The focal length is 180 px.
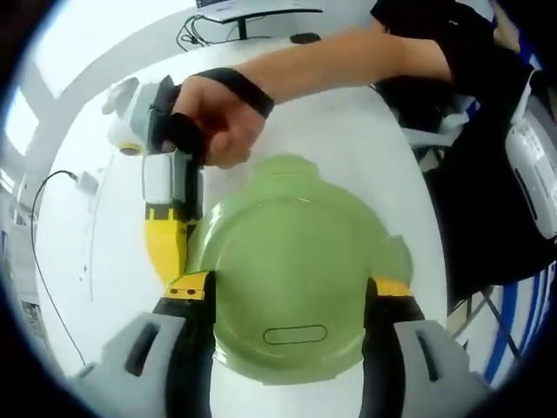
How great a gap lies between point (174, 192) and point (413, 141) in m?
0.488

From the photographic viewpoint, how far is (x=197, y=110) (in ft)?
0.390

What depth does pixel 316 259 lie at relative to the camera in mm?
119

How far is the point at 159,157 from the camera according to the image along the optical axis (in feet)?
0.300

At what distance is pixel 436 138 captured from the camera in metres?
0.369

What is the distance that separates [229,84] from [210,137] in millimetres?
48

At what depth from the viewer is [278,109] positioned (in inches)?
10.82

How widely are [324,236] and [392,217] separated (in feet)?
0.475

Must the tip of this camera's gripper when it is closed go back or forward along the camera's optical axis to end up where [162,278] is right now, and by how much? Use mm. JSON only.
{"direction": "back", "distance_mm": 29}

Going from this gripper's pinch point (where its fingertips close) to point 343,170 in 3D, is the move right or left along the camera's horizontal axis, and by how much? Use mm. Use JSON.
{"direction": "right", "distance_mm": 80}

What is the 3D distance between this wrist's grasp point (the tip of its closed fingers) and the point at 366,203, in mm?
149

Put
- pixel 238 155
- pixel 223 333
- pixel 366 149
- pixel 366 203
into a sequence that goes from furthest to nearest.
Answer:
1. pixel 366 149
2. pixel 366 203
3. pixel 238 155
4. pixel 223 333

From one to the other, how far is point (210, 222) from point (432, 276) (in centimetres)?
28.1

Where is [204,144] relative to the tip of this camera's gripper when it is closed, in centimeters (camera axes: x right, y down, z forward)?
(-6.1, -9.6, 0.5)

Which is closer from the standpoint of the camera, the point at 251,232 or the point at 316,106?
the point at 251,232

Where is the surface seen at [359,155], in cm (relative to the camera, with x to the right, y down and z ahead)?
(10.8, -6.7, 24.5)

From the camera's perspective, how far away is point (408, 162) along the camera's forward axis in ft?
0.805

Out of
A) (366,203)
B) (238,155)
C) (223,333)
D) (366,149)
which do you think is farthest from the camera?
(366,149)

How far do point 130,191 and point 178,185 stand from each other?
0.676 ft

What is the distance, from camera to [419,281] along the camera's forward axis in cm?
17.9

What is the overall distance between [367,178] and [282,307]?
19.5 centimetres

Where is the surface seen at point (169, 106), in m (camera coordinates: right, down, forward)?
(-0.093, -0.076, 0.112)

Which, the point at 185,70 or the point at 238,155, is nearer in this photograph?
the point at 238,155

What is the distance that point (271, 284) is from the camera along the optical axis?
11.7 cm

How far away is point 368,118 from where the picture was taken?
0.906 ft

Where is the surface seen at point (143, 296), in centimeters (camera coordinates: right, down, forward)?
(-18.4, 12.3, 16.1)
